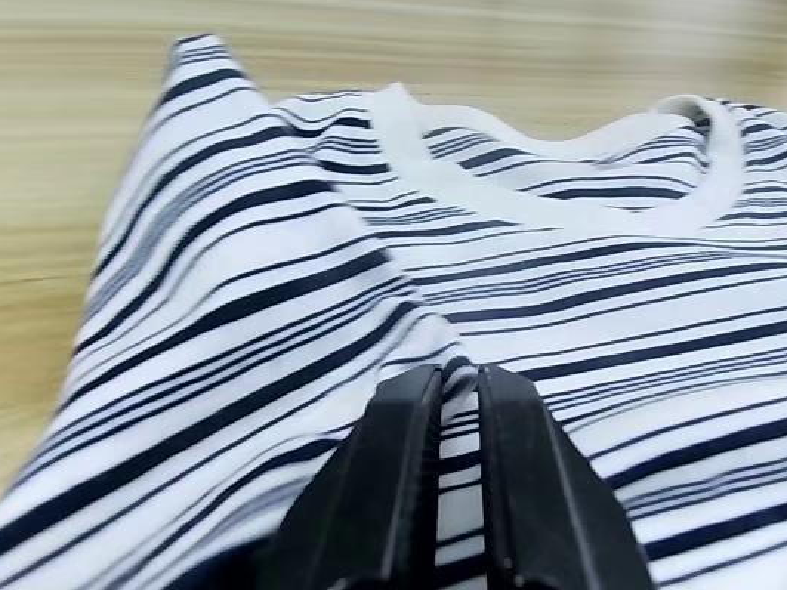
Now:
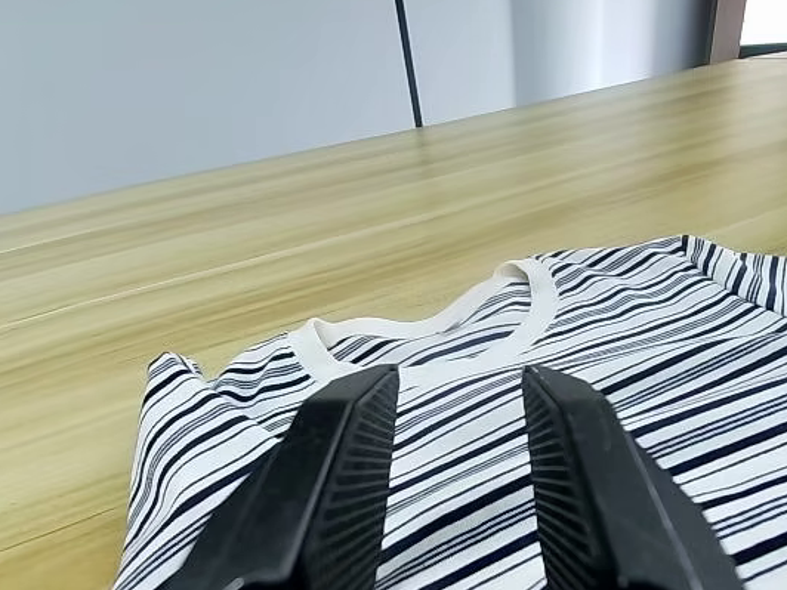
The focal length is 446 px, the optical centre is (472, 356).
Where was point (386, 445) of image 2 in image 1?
on the gripper
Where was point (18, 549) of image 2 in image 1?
out of view
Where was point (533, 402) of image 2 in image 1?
on the gripper
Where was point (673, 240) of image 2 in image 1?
out of view
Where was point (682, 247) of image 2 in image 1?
out of view
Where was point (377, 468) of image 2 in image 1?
on the gripper
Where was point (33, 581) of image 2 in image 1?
out of view
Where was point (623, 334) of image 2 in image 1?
out of view
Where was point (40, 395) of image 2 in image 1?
out of view
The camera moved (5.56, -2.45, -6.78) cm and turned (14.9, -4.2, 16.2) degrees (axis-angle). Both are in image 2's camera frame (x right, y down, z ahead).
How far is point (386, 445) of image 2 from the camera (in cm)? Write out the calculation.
In image 1: it moves with the camera, so can't triangulate
Estimated depth ≈ 8.6 cm
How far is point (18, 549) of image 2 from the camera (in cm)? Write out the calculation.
In image 1: out of view, so can't triangulate
Estimated depth ≈ 17.0 cm
